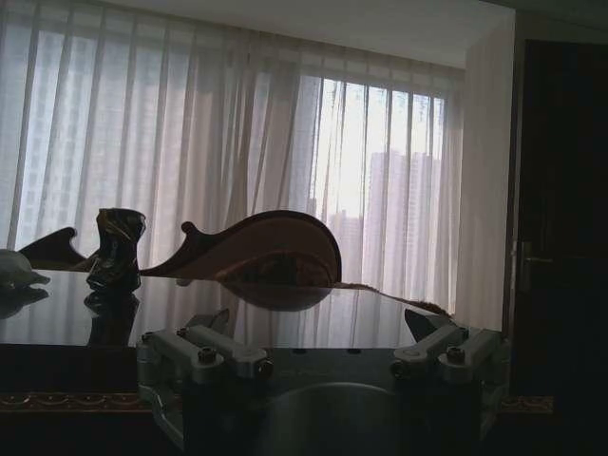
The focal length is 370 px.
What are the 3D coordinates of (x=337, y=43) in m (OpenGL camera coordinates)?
(0.262, 1.287, -2.529)

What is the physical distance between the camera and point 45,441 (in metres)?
0.213

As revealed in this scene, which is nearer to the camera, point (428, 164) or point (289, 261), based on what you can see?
point (289, 261)

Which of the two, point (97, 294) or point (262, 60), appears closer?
point (97, 294)

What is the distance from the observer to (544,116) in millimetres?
1832

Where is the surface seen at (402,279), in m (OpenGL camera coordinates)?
(0.772, -0.366, -2.789)

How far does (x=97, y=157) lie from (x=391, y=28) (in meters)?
2.040

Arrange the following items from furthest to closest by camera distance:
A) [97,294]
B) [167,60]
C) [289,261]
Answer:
1. [167,60]
2. [289,261]
3. [97,294]

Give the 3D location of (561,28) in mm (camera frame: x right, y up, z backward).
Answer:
(1463, 1129, -2055)

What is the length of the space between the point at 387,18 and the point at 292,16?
571 millimetres

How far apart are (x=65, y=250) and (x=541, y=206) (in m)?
2.308

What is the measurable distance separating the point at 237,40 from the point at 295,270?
1.835 m

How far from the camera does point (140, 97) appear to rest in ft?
8.093

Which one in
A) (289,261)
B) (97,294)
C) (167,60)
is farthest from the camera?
(167,60)

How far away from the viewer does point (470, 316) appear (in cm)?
215.5

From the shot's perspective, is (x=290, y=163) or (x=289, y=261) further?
(x=290, y=163)

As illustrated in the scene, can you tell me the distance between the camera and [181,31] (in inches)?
100.09

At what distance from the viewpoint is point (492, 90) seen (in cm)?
211.8

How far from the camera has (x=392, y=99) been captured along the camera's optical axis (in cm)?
286.4

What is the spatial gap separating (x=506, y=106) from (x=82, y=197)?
257.8 cm

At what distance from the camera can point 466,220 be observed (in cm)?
226.5

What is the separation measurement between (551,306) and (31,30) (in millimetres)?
3391

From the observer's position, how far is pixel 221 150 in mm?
2562
